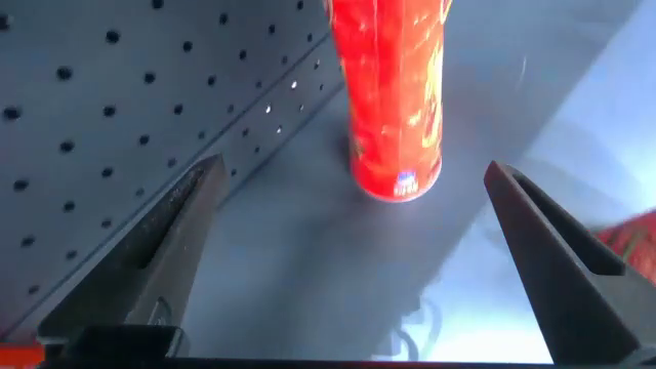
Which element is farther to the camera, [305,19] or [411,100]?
[305,19]

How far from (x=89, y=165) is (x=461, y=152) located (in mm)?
237

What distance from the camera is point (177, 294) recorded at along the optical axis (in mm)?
89

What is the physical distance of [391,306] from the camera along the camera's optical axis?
0.688 ft

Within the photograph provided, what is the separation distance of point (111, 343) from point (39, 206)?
0.445 ft

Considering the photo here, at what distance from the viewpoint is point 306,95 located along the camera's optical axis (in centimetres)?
26.2

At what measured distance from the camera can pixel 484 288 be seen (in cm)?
20.9

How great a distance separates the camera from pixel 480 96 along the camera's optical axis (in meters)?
0.280

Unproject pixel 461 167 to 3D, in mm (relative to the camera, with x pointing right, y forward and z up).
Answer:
(98, 250, 15)

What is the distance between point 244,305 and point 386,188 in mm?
121

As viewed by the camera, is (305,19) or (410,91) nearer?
(410,91)

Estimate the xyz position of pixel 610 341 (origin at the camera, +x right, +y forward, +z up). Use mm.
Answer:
(57, 69, -31)

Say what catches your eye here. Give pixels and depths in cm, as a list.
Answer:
- back can (394,103): 16.7 cm

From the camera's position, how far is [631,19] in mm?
310

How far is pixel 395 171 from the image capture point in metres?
0.209

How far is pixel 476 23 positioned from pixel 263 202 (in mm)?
266

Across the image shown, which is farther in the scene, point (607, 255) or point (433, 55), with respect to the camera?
point (433, 55)

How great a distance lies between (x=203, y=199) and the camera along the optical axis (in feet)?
0.348
